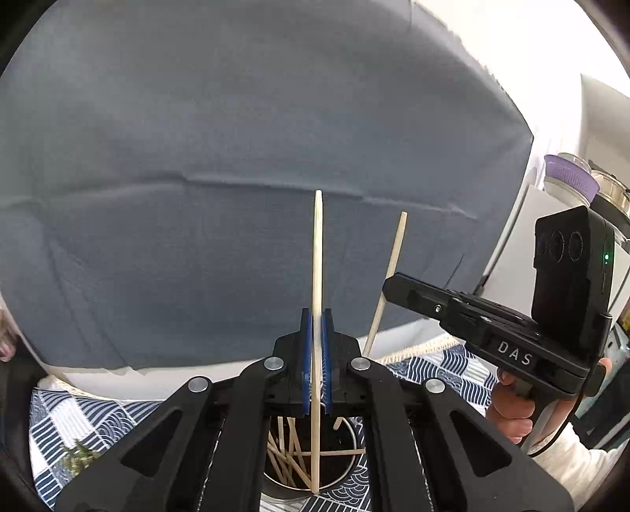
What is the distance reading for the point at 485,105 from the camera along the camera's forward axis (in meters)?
0.289

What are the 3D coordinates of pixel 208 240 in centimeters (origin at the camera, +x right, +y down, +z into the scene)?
(-11.2, -1.7, 24.2)

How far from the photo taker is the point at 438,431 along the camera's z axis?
0.151 feet

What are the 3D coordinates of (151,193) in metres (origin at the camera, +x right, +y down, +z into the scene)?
(-0.155, -0.061, 0.188)

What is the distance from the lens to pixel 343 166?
0.260 meters

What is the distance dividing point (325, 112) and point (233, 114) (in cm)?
9.3

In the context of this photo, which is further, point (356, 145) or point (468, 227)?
point (468, 227)

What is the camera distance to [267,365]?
0.077 metres

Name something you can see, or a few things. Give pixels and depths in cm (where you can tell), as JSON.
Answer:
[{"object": "round metal cup", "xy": [284, 490]}, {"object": "purple-lidded jar", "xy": [567, 177]}, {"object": "pale wooden chopstick", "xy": [317, 252]}, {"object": "small green plant", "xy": [77, 457]}, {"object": "grey backdrop", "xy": [236, 158], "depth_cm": 20.9}]

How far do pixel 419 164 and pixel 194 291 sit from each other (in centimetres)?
34.3

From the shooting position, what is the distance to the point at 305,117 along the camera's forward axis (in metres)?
0.213

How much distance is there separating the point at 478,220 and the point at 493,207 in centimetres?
7.3

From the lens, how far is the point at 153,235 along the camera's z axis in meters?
0.210

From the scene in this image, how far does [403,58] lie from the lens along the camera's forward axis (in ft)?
0.670

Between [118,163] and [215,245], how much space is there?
0.139 metres

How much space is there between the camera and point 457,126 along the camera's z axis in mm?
292

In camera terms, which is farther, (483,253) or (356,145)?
(483,253)

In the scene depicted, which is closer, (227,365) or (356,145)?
(356,145)
